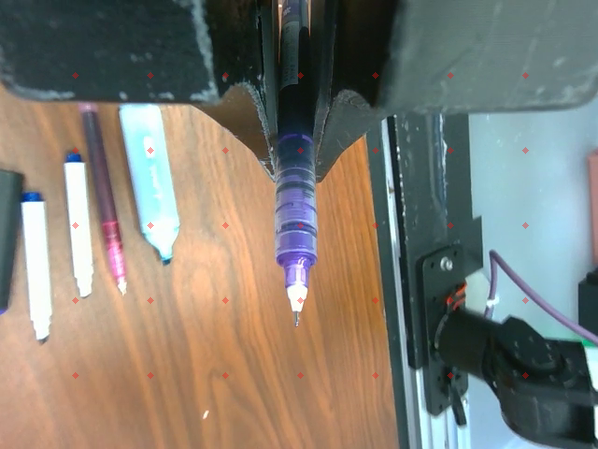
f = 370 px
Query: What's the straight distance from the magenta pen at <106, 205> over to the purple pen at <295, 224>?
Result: 6.9 inches
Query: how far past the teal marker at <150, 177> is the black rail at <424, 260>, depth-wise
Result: 6.1 inches
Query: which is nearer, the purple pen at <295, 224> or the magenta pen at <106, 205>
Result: the purple pen
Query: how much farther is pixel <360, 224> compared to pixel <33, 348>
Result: 5.0 inches
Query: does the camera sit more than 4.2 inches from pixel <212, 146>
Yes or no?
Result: yes
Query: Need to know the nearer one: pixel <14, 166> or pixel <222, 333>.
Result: pixel <14, 166>
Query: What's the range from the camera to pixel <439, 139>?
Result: 14.8 inches
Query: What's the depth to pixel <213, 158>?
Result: 10.1 inches
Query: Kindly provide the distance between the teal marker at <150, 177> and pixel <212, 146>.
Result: 2.0 inches
